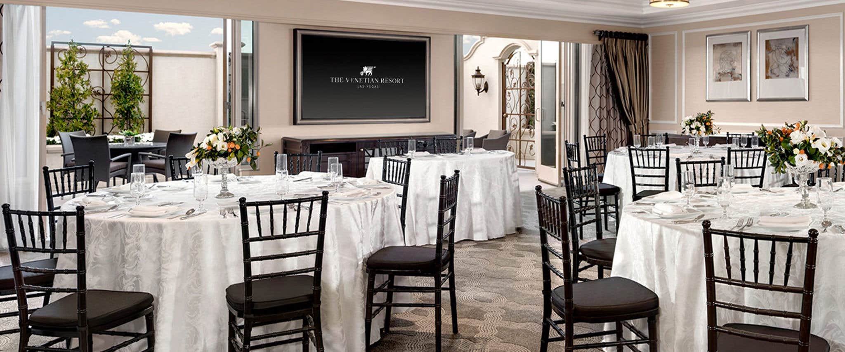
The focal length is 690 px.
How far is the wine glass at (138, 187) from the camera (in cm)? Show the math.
Edges: (137, 164), (137, 205)
Physical size ≈ 21.9 cm
Size in the image = 205 - 164 = 41 px
Depth = focal length · physical size / size in the image = 690 · 21.9 / 41 = 368.6 cm
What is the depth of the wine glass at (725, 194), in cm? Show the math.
Edges: (724, 176), (724, 218)
Physical size ≈ 20.5 cm
Size in the image = 218 - 176 = 42 px
Depth = focal length · physical size / size in the image = 690 · 20.5 / 42 = 336.8 cm
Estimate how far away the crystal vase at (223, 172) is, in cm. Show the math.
Edges: (221, 157), (229, 198)
Physical size ≈ 23.2 cm
Size in the image = √((229 - 221)² + (198 - 157)²) = 42 px
Depth = focal length · physical size / size in the image = 690 · 23.2 / 42 = 381.1 cm
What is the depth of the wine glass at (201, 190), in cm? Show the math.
Edges: (200, 172), (201, 212)
Physical size ≈ 20.0 cm
Size in the image = √((201 - 200)² + (212 - 172)²) = 40 px
Depth = focal length · physical size / size in the image = 690 · 20.0 / 40 = 345.0 cm
